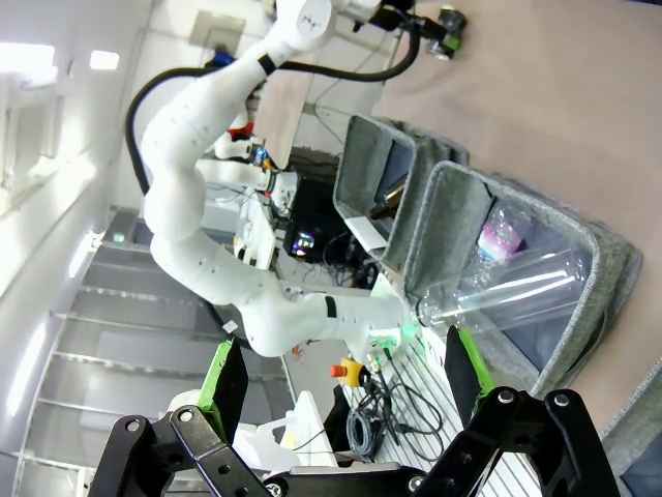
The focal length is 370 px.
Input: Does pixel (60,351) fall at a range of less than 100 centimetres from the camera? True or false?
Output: False.
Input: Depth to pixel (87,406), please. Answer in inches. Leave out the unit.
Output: 90.6
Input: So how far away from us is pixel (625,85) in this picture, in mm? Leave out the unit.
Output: 321
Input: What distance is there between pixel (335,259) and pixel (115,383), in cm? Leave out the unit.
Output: 206.9
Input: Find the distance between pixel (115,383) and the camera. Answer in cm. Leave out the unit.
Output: 261.2
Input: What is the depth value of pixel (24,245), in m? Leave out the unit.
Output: 2.060
